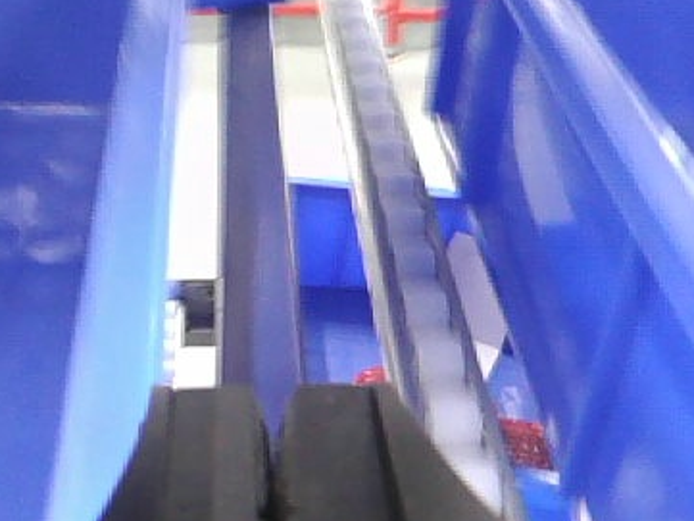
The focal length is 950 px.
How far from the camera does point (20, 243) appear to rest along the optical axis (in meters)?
0.491

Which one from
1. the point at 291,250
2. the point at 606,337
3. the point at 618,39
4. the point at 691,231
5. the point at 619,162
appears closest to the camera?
the point at 691,231

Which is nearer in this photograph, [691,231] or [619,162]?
[691,231]

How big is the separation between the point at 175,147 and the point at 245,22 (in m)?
0.423

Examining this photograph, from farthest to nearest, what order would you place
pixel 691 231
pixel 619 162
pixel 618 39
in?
1. pixel 618 39
2. pixel 619 162
3. pixel 691 231

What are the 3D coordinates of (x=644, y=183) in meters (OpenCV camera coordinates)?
(0.086, -0.023, 0.283)

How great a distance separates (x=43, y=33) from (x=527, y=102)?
0.299 m

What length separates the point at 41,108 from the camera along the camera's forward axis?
58.9cm

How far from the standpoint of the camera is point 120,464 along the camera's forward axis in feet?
0.615

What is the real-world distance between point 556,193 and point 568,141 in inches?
1.14

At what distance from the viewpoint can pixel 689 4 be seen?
59.6 centimetres

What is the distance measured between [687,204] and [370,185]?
0.331 metres

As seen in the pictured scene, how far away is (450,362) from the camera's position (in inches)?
18.61

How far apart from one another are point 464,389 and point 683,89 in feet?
0.959

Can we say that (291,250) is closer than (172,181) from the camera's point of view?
No

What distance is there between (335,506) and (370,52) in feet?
2.122

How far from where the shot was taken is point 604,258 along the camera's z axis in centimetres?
36.2

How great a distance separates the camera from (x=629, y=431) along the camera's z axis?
345mm

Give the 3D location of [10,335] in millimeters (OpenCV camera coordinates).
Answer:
(-158, 35, 440)

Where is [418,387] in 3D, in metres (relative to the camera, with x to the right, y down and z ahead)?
(0.033, 0.060, 0.464)

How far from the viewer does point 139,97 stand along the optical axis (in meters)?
0.296

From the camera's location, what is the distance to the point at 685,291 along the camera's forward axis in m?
0.259

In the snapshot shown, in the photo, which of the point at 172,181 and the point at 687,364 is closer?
the point at 172,181
